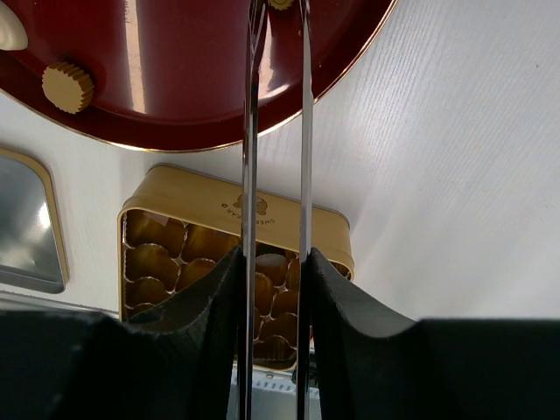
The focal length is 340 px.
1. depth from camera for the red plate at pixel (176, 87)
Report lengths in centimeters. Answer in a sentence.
The depth of the red plate at pixel (176, 87) is 23.4 cm.
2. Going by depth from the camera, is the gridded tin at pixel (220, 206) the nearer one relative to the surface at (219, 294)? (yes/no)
No.
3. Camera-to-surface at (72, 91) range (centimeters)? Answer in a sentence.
The distance between the lens and the surface at (72, 91) is 22.2 cm.
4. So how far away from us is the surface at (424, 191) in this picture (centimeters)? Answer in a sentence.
In camera coordinates, the surface at (424, 191) has a depth of 27.5 cm.
